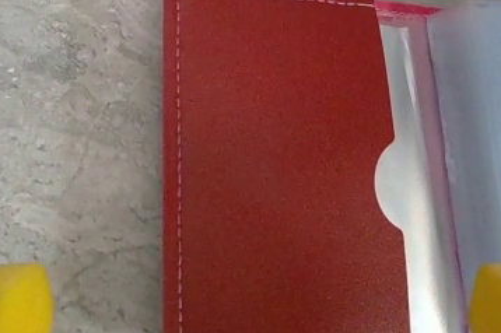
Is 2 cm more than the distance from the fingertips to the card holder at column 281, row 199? No
